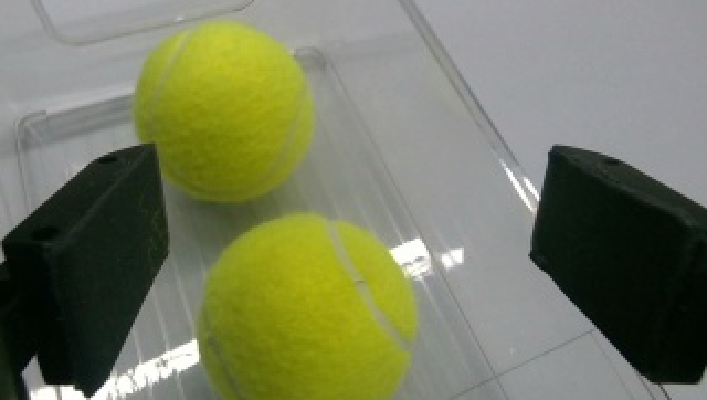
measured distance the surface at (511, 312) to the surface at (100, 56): 0.224 m
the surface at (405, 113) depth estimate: 0.243 m
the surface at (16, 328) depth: 0.066 m
